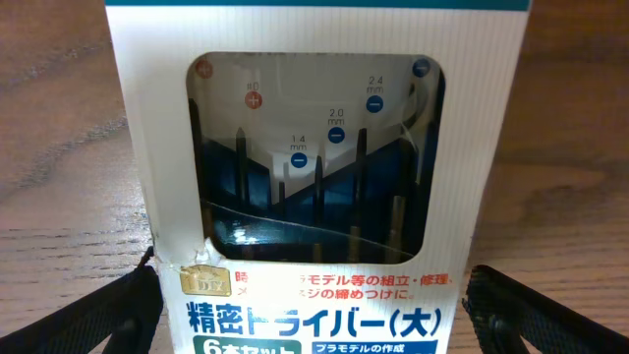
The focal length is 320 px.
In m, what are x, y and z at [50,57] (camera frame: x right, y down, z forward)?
(-0.064, -0.029, 0.077)

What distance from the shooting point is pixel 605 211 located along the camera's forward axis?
0.094 metres

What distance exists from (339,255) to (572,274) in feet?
0.277

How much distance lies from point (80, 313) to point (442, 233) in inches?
3.06

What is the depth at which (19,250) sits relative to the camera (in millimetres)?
97

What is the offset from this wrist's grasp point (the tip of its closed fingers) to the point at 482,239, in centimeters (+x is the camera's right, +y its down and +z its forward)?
(5.2, -1.5, 0.2)

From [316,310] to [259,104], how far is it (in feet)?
0.168

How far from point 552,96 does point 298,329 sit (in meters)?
0.088

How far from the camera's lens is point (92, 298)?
0.070 m

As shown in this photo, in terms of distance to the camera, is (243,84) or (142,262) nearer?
(243,84)

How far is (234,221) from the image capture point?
73mm

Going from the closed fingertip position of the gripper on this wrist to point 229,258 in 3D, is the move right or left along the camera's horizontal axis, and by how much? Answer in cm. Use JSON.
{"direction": "left", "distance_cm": 1.9}

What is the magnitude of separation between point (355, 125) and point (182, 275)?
0.055m

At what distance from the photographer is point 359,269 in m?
0.072

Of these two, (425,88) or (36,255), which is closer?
(425,88)

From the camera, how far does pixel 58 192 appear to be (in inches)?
3.55

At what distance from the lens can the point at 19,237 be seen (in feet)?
0.312

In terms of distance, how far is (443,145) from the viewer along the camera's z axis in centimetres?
6.3

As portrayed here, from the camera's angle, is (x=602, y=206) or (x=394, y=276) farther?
(x=602, y=206)

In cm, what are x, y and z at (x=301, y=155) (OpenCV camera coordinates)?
(-0.3, -0.5, 7.9)

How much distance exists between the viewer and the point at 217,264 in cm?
7.3

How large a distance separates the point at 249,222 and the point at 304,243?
0.014 meters

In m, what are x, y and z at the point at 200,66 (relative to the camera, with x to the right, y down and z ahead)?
(-0.021, -0.021, 0.060)

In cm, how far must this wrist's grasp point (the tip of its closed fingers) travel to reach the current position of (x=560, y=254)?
7.9
